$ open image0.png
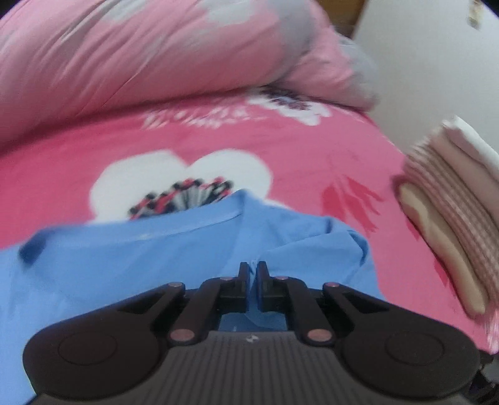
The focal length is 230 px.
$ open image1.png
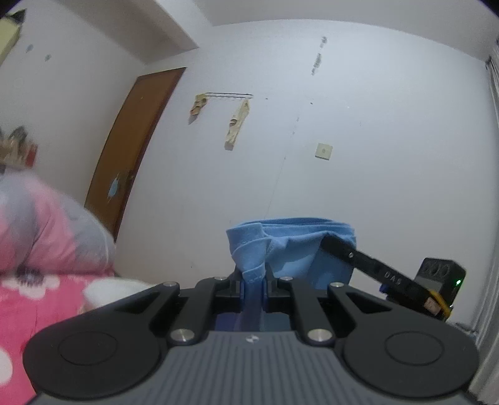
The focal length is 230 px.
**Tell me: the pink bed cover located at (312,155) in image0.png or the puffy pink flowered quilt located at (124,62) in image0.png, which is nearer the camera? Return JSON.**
{"answer": "puffy pink flowered quilt"}

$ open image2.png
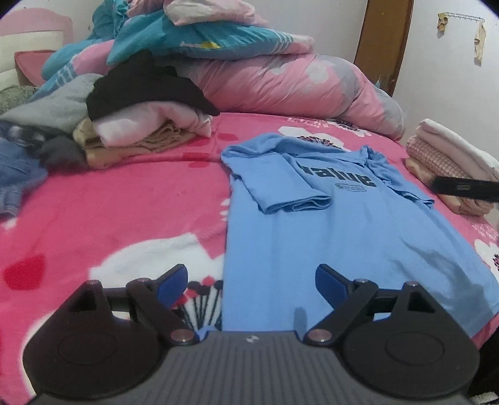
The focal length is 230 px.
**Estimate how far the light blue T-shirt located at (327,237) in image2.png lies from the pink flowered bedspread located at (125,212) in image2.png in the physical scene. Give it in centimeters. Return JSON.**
{"answer_cm": 22.9}

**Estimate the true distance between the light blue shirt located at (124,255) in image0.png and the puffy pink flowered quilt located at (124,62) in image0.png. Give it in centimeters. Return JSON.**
{"answer_cm": 23.9}

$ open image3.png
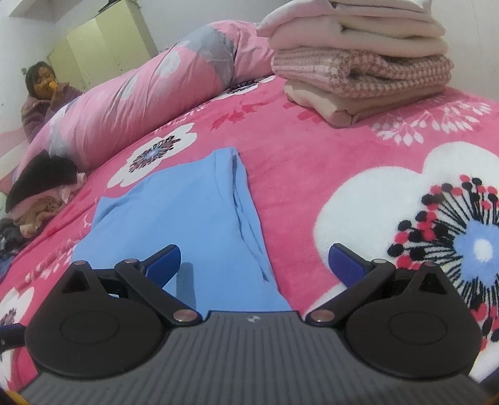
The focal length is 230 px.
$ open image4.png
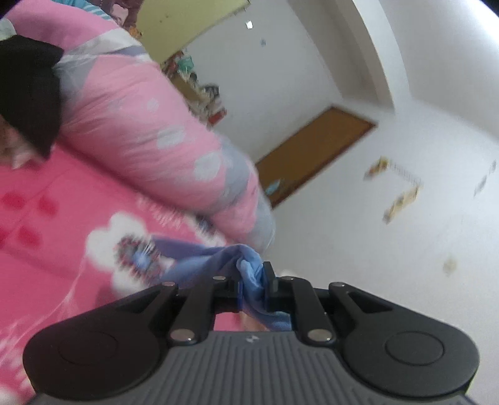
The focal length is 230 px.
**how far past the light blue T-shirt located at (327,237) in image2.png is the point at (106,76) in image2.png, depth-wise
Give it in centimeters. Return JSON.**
{"answer_cm": 8.1}

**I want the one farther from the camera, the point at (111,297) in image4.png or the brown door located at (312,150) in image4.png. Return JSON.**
{"answer": "brown door located at (312,150) in image4.png"}

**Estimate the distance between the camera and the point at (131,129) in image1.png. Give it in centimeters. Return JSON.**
{"answer_cm": 192.7}

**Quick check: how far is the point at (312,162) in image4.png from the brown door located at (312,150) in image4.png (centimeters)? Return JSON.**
{"answer_cm": 20.4}

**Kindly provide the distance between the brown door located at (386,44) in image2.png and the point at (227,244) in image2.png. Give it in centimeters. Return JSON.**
{"answer_cm": 253.5}

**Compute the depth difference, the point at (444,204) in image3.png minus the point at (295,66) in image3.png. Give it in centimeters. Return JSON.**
{"answer_cm": -20.0}

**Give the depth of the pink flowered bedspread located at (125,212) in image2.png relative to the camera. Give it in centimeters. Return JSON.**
{"answer_cm": 23.1}

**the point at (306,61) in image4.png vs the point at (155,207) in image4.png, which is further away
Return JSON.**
{"answer": "point at (306,61) in image4.png"}

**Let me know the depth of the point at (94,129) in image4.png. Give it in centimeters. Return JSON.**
{"answer_cm": 39.8}

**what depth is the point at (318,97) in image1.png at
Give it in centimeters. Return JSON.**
{"answer_cm": 125.9}

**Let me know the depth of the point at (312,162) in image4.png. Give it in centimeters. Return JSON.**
{"answer_cm": 221.6}

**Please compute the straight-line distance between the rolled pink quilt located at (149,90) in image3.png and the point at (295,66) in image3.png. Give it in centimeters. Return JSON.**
{"answer_cm": 47.4}

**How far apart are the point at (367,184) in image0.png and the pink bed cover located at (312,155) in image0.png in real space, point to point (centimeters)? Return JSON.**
{"answer_cm": 9.9}

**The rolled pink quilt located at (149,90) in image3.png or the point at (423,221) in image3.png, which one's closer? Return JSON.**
{"answer": "point at (423,221) in image3.png"}

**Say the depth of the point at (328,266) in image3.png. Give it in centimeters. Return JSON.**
{"answer_cm": 12.7}

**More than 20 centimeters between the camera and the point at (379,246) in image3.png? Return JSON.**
{"answer": false}

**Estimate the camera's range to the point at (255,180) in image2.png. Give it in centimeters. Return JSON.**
{"answer_cm": 31.9}

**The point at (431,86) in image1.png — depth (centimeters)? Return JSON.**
{"answer_cm": 96.1}

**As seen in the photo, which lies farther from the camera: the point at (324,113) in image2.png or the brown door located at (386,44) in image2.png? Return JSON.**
{"answer": "brown door located at (386,44) in image2.png"}

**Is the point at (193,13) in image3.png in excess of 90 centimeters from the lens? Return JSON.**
{"answer": true}

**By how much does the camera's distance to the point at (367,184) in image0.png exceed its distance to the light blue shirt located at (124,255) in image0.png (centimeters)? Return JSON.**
{"answer_cm": 17.2}

